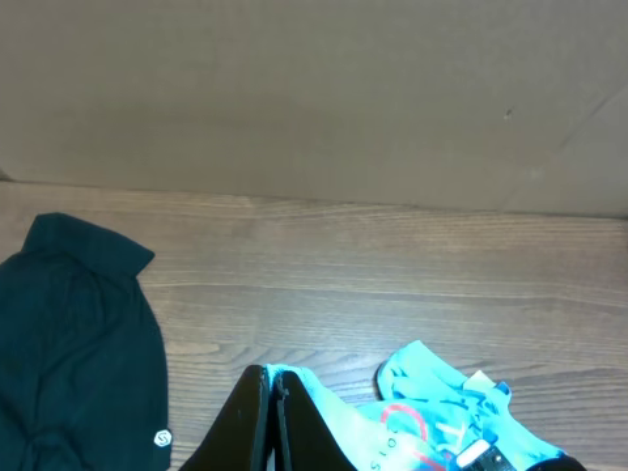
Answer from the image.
Q: Which of these two is further from the camera: pixel x=90, y=280, pixel x=39, y=182?
1. pixel x=39, y=182 2. pixel x=90, y=280
A: 1.
Q: Which of these two is further from the camera: pixel x=486, y=381, pixel x=237, y=215?
1. pixel x=486, y=381 2. pixel x=237, y=215
A: 2.
Q: Which of these two is further from the camera: pixel x=278, y=351, pixel x=22, y=37?
1. pixel x=278, y=351 2. pixel x=22, y=37
A: 1.
Q: quick q: pixel x=599, y=200 under 100 cm from the cam?
1. Yes 2. No
A: 1.
